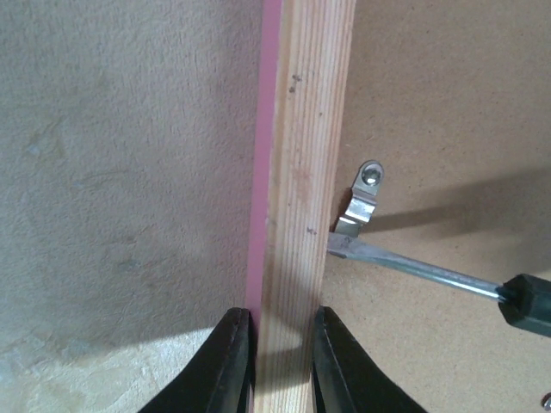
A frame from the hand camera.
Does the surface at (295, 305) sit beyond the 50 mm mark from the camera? yes
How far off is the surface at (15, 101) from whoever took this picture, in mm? Roughly 73 mm from the viewpoint.
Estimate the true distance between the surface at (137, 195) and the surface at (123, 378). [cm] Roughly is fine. roughly 6 cm
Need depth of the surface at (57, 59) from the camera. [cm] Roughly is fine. I'd say 7 cm.
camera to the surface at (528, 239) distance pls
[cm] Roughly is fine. That's 12 cm.
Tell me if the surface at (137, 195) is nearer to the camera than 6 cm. no
